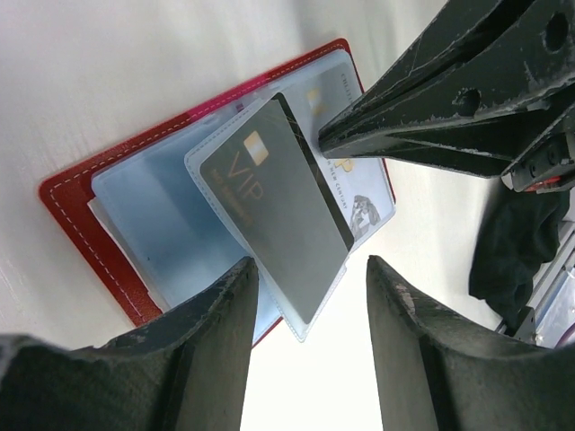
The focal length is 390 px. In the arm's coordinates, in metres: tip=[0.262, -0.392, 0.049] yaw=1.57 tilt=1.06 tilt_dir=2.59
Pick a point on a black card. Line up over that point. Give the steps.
Black card: at (279, 211)
Where the gripper would land: (277, 259)
Error right in the image ≈ 0.002 m
Error up in the image ≈ 0.020 m
Image right, in the arm's axes = (cos(yaw), sin(yaw)) = (cos(1.57), sin(1.57)) = (0.001, 1.000)
Image up, in the arm's axes = (-sin(yaw), cos(yaw)) = (-1.000, 0.001)
Move = error right * image right + error up * image up = 0.002 * (0.001, 1.000) + 0.020 * (-1.000, 0.001) = (-0.020, 0.002) m
New position = tip + move = (0.262, -0.392) + (-0.020, 0.002) = (0.242, -0.390) m
Distance to move = sqrt((-0.020)^2 + 0.002^2) = 0.02010 m
Lined up before the move (within 0.02 m)? 0.02010 >= 0.02, so no
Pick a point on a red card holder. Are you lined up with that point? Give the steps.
Red card holder: at (92, 211)
Where the gripper would land: (277, 259)
Error right in the image ≈ -0.067 m
Error up in the image ≈ 0.022 m
Image right, in the arm's axes = (cos(yaw), sin(yaw)) = (cos(1.57), sin(1.57)) = (0.001, 1.000)
Image up, in the arm's axes = (-sin(yaw), cos(yaw)) = (-1.000, 0.001)
Move = error right * image right + error up * image up = -0.067 * (0.001, 1.000) + 0.022 * (-1.000, 0.001) = (-0.022, -0.067) m
New position = tip + move = (0.262, -0.392) + (-0.022, -0.067) = (0.240, -0.459) m
Distance to move = sqrt((-0.022)^2 + (-0.067)^2) = 0.071 m
Lined up (within 0.02 m)? 0.071 >= 0.02, so no
